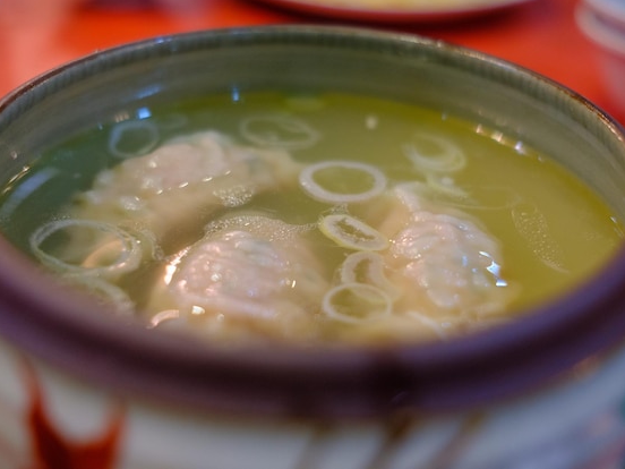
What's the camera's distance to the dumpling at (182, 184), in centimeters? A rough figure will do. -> ~26 centimeters
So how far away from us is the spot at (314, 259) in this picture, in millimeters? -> ~231 millimeters
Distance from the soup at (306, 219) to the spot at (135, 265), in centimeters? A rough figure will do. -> ~4 centimeters
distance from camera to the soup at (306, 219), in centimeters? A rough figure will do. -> ~25 centimeters
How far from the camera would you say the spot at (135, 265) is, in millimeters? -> ~226 millimeters
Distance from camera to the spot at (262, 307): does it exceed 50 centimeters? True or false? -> false
